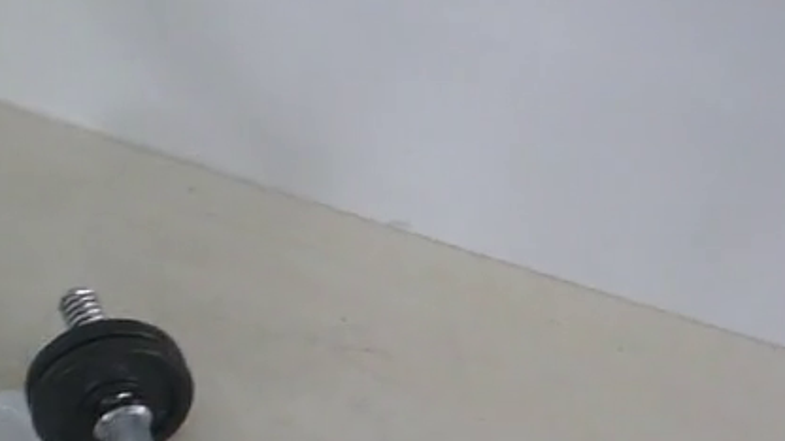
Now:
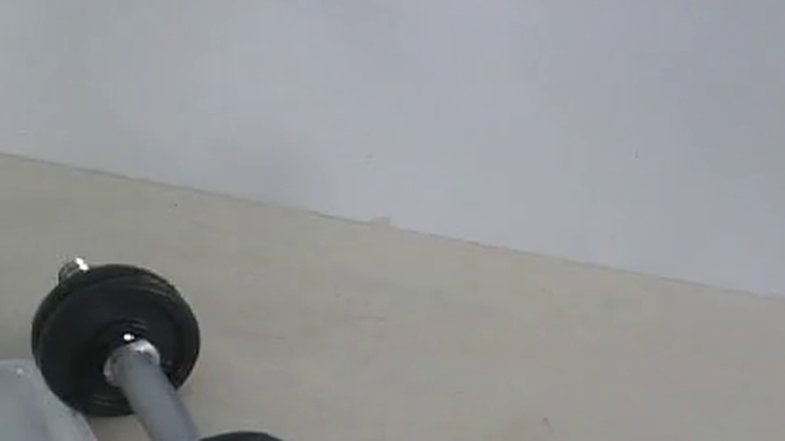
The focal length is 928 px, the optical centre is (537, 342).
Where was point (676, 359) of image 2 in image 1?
[676, 425]
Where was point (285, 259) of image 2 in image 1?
[295, 269]
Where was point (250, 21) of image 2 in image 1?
[270, 25]
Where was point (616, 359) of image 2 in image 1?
[614, 421]
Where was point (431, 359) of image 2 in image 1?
[427, 408]
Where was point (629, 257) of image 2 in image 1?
[645, 298]
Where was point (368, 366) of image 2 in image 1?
[363, 413]
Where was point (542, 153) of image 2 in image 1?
[565, 192]
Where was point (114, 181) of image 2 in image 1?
[130, 156]
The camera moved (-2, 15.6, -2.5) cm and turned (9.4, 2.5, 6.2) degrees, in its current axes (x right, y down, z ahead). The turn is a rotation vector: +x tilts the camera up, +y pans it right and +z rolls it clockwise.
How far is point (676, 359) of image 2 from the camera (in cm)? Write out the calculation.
In image 1: (676, 425)
Lens distortion: small
With the camera's turn undone = (676, 425) rotated by (-9.4, -2.5, -6.2) degrees = (655, 567)
Parallax in y = 567 - 359 = 208 px
Pixels from centre = 567 - 342 = 225 px
Depth = (focal length · move down - pixels from centre · move ahead) / parallax = (928 · 15.6 - 225 · (-2.5)) / 208 = (14476.8 - (-562.5)) / 208 = 15039.3 / 208 = 72.3 cm
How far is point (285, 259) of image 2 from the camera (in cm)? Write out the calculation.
In image 1: (295, 269)
Lens distortion: small
With the camera's turn undone = (295, 269) rotated by (-9.4, -2.5, -6.2) degrees = (252, 451)
Parallax in y = 451 - 259 = 192 px
Pixels from centre = 451 - 342 = 109 px
Depth = (focal length · move down - pixels from centre · move ahead) / parallax = (928 · 15.6 - 109 · (-2.5)) / 192 = (14476.8 - (-272.5)) / 192 = 14749.3 / 192 = 76.8 cm
